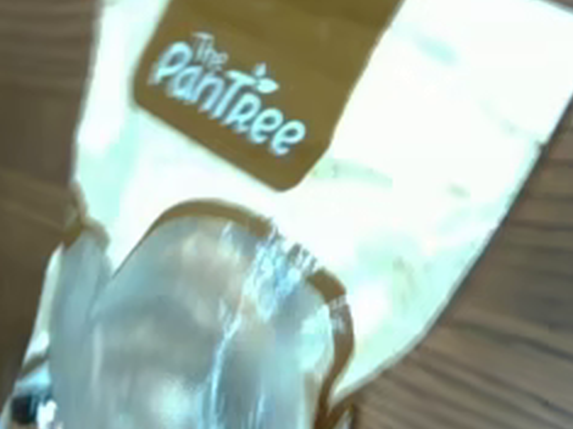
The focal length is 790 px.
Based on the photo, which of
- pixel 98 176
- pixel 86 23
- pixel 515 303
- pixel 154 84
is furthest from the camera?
pixel 86 23

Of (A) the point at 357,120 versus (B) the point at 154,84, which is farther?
(B) the point at 154,84

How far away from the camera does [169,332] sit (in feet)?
0.763

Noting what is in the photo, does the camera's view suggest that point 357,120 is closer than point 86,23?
Yes

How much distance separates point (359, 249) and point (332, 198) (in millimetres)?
15

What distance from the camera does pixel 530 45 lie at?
0.181 m

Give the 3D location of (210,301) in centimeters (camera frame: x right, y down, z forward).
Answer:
(-2.2, 2.4, 22.2)

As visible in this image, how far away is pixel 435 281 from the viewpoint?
20.4 centimetres

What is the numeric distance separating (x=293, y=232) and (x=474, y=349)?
0.058 metres

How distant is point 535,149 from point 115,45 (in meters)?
0.134

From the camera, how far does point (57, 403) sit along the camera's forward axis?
270mm

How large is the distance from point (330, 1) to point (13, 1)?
18.2 cm

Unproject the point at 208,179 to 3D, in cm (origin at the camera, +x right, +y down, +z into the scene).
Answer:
(-2.1, -1.0, 21.4)

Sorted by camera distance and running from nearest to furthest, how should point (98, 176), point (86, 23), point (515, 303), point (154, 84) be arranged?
1. point (515, 303)
2. point (154, 84)
3. point (98, 176)
4. point (86, 23)

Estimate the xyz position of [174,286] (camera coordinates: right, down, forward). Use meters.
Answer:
(-0.033, 0.021, 0.229)

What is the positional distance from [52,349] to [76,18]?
0.126 meters

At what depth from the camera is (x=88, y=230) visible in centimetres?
25.6

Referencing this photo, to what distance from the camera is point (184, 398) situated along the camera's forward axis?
232mm

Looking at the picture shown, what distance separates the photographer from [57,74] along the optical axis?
1.024 feet

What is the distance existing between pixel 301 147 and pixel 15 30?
7.20 inches

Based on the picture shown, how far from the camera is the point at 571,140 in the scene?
0.191m

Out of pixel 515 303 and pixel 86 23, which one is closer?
pixel 515 303

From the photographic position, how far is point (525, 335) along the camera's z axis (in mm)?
205
